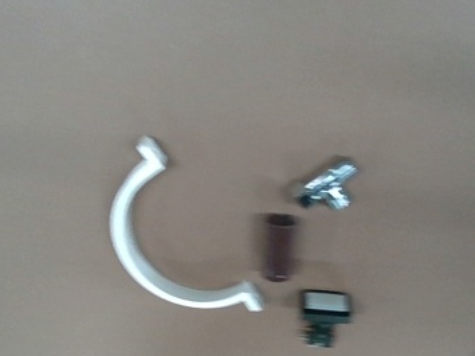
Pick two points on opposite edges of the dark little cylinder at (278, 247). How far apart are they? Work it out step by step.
Physical size ≈ 6.6 cm
Edges: (277, 281), (280, 214)
Size in the image = sqrt((280 - 277)^2 + (281 - 214)^2) = 67 px
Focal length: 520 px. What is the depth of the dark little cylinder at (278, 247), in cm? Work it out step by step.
Distance from the camera = focal length * physical size / size in the image = 520 * 6.6 / 67 = 51.2 cm
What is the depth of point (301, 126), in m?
0.47
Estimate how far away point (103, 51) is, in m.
0.45
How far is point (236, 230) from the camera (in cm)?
51.7
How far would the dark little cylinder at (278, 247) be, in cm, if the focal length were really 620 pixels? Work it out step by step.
Distance from the camera = focal length * physical size / size in the image = 620 * 6.6 / 67 = 61.1 cm
